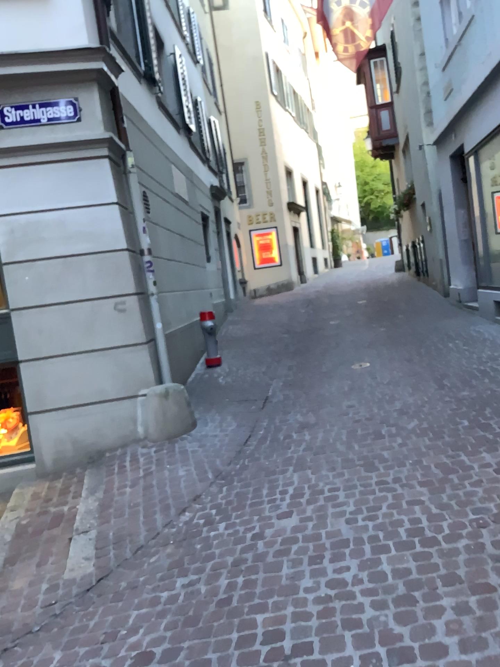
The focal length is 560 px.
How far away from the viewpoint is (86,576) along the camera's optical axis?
3.12m

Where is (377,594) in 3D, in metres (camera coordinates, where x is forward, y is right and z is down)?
(2.29, 0.53, 1.09)

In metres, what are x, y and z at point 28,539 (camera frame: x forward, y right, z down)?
(3.77, -1.48, 1.43)

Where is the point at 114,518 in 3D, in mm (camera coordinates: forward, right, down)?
(3699, -885, 1267)

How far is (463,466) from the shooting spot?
10.8 ft

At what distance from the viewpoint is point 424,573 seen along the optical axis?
2359mm

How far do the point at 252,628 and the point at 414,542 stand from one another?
0.86m

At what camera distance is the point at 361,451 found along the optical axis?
387cm

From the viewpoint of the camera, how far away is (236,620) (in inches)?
92.0

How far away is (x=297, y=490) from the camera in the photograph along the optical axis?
138 inches

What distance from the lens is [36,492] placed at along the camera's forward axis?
4582mm

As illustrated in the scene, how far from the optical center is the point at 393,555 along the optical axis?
8.36 ft

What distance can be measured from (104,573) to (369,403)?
8.64 ft

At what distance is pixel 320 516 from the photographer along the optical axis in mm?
3086

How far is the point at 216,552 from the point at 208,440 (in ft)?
6.06
